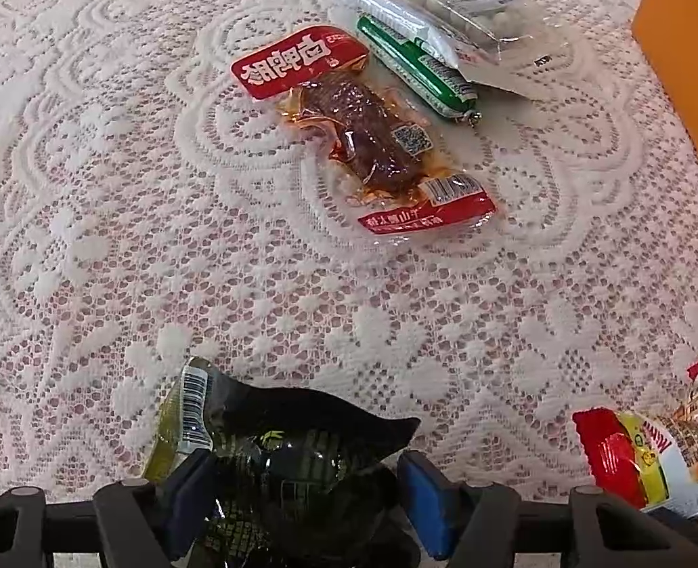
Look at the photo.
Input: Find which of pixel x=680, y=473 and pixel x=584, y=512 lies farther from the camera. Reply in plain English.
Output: In this photo, of pixel x=680, y=473 and pixel x=584, y=512, the more distant one is pixel x=680, y=473.
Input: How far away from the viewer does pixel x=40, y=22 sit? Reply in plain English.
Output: The estimated depth of pixel x=40, y=22 from the camera is 29.8 centimeters.
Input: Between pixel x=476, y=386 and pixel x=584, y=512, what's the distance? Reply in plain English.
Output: A straight line from pixel x=476, y=386 to pixel x=584, y=512 would be 9.9 centimeters long.
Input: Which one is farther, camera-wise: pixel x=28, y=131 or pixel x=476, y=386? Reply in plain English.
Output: Between pixel x=476, y=386 and pixel x=28, y=131, the one that lies farther from the camera is pixel x=28, y=131.
